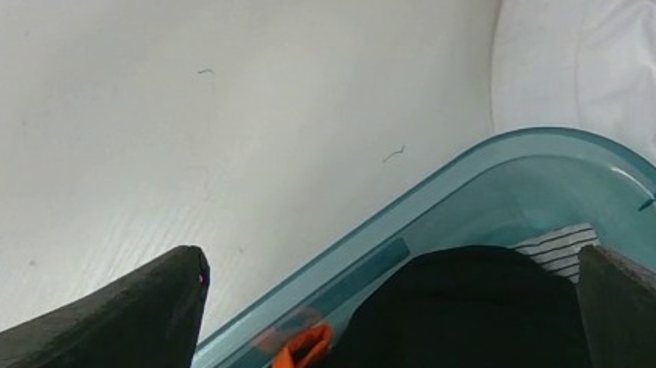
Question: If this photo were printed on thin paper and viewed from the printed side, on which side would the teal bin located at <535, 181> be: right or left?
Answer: right

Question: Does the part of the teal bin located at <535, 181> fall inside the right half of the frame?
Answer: yes

